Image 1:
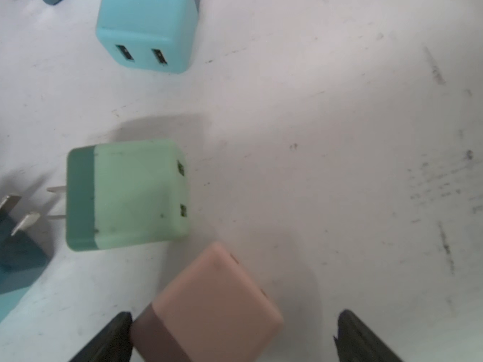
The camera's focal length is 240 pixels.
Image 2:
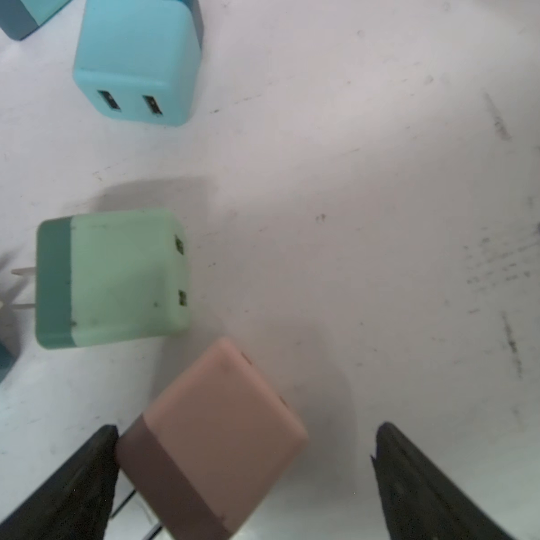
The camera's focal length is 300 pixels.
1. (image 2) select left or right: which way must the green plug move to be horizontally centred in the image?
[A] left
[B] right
[B] right
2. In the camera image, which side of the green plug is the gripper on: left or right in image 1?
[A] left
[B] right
[B] right
